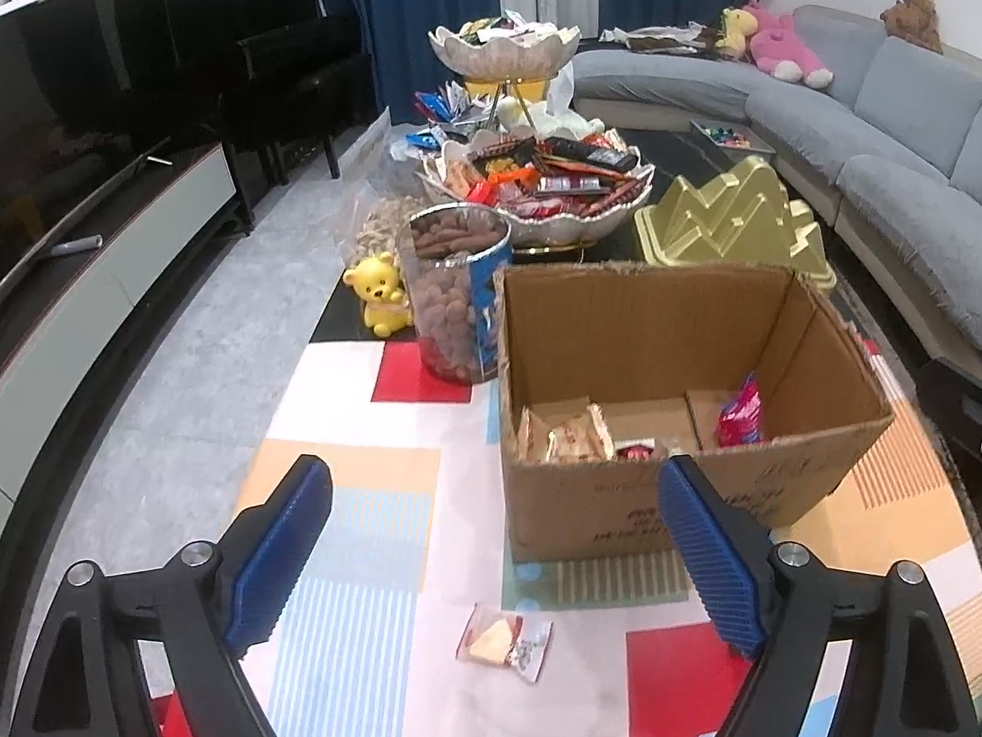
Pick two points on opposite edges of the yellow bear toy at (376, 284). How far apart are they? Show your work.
Physical span ≈ 8.5 cm
Opposite edges: (364, 260), (400, 330)
Span in pixels = √((400 − 364)² + (330 − 260)²) = 79 px
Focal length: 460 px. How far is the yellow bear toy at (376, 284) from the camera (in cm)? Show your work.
Depth = focal length × physical span ÷ span in pixels = 460 × 8.5 ÷ 79 = 49.5 cm
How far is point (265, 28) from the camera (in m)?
1.656
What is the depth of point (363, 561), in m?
0.308
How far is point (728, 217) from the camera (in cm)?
37.0
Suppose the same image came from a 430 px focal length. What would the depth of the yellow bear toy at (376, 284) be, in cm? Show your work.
Depth = focal length × physical span ÷ span in pixels = 430 × 8.5 ÷ 79 = 46.3 cm
